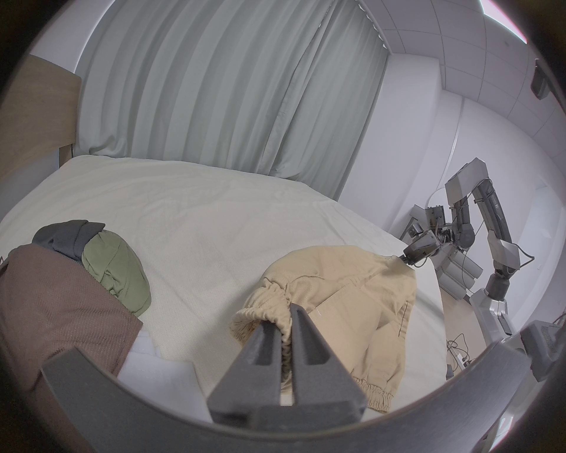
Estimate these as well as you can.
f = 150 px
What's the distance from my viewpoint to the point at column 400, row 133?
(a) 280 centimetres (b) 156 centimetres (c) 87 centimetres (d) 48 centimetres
(b)
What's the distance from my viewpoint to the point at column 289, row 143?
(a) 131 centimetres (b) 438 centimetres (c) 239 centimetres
(a)
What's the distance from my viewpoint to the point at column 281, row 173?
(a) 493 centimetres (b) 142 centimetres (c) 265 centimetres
(b)
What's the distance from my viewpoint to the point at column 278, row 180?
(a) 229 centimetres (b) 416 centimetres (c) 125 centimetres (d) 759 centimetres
(c)
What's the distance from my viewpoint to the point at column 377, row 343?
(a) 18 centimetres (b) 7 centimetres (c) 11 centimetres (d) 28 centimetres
(a)
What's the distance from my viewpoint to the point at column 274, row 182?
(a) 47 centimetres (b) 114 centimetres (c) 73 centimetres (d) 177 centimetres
(b)
